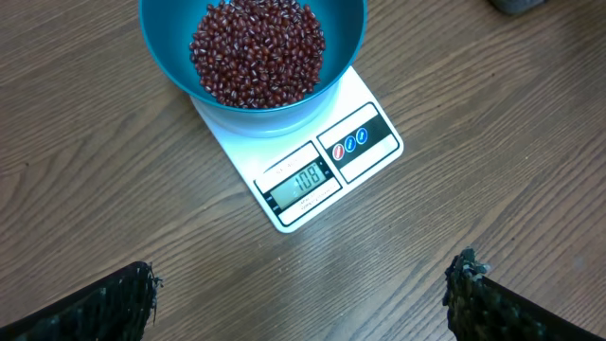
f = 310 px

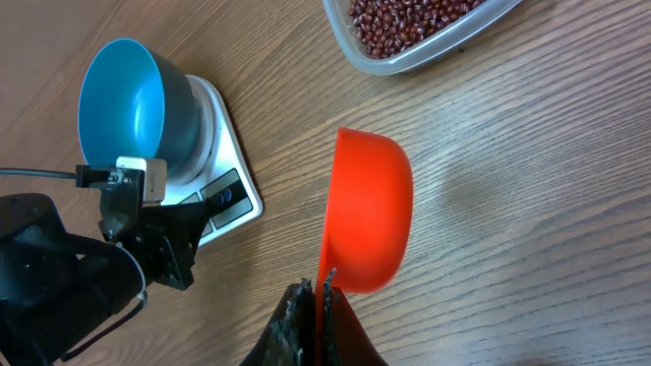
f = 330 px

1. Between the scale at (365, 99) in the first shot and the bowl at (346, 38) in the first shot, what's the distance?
approx. 2.7 in
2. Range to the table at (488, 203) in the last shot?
approx. 11.1 in
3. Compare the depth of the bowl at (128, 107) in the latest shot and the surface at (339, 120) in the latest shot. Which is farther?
the bowl at (128, 107) in the latest shot
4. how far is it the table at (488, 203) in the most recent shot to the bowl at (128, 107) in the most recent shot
approx. 17.4 in
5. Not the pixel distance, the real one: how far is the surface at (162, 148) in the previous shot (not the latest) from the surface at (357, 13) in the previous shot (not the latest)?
approx. 8.6 in
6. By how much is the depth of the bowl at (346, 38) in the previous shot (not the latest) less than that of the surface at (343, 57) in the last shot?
3.7 in
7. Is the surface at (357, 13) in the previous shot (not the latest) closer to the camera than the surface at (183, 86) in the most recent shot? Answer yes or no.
yes
